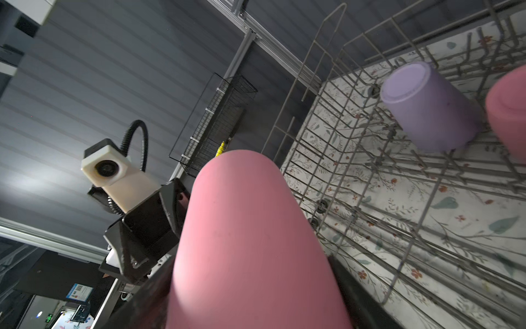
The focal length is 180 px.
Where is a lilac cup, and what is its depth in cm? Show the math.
Pixel: (435, 114)
Endpoints: (392, 73), (464, 144)
Apparent span = sqrt((464 - 392)**2 + (144 - 73)**2) = 101 px
Actual span ~ 14.5 cm
Distance = focal length * actual span / apparent span = 180 * 14.5 / 101 = 25.8 cm
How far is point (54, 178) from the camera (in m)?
0.636
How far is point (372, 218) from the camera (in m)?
0.383
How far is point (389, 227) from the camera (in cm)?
34.2
